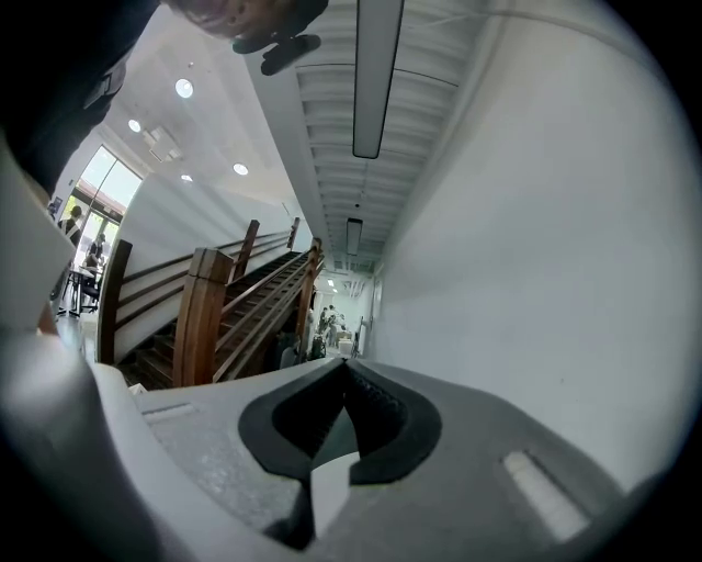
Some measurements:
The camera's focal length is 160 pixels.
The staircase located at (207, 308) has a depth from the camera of 0.789 m.
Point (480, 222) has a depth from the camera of 0.606 m.
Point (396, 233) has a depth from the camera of 2.357 m.
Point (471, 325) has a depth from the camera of 0.605 m.
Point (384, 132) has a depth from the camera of 1.128 m.
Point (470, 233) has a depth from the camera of 0.691 m.
